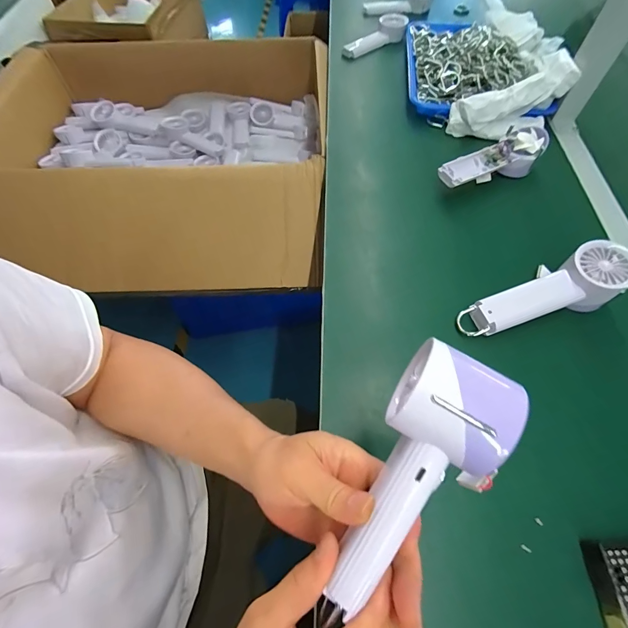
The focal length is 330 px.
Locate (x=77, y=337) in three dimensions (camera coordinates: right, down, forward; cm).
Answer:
(-21.7, 2.2, 30.6)

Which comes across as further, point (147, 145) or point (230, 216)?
point (147, 145)

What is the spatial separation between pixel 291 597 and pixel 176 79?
47.88 inches

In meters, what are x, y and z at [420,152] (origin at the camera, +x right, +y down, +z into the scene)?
(0.185, -0.280, 0.578)

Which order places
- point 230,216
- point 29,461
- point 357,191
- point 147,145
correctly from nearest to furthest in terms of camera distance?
point 29,461, point 357,191, point 230,216, point 147,145

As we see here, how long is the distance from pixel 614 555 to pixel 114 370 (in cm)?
48.4

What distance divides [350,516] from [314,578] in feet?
0.15

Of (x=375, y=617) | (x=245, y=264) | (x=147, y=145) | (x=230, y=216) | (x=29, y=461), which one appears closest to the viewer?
(x=375, y=617)

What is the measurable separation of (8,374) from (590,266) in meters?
0.55

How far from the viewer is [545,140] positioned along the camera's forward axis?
0.49 meters

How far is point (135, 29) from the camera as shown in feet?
4.36

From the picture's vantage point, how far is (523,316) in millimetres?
378

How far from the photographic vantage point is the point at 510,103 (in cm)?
55.3

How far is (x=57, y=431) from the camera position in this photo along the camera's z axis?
0.911 feet

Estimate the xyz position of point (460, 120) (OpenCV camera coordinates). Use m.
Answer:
(0.247, -0.327, 0.565)

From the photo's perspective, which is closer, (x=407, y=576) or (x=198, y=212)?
(x=407, y=576)

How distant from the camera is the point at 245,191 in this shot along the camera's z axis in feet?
1.87

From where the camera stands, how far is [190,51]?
869mm

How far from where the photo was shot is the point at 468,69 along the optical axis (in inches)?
23.94

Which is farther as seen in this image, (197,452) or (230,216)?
(230,216)

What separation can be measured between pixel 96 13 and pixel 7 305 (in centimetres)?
182.9

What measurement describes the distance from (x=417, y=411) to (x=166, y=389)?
0.25 meters

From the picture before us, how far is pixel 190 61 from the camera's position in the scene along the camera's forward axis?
91.0 centimetres
